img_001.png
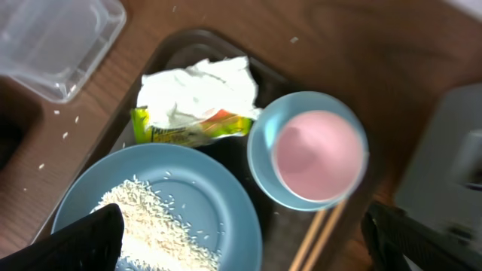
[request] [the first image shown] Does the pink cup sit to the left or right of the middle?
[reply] Right.
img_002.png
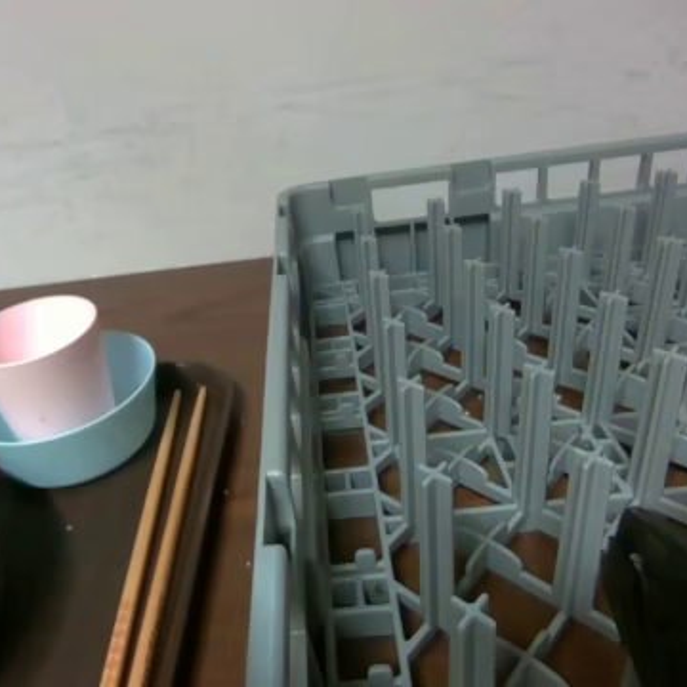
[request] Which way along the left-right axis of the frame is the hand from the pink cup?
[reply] Right.
